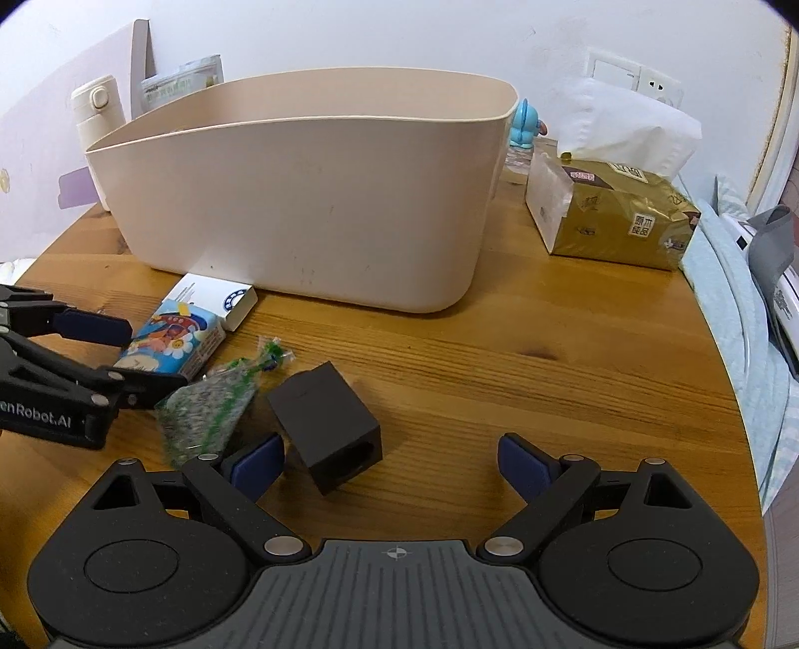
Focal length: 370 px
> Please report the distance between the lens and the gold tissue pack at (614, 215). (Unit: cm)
Close to 22.8 centimeters.
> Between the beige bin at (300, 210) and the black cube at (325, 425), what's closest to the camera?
The black cube.
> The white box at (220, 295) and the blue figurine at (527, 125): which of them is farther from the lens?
The blue figurine is the more distant one.
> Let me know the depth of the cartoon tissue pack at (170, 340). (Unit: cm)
Looks like 17.9 centimeters.
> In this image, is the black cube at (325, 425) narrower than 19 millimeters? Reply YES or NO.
NO
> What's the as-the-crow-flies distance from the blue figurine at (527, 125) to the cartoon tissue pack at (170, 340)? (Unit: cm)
Close to 48.3 centimeters.
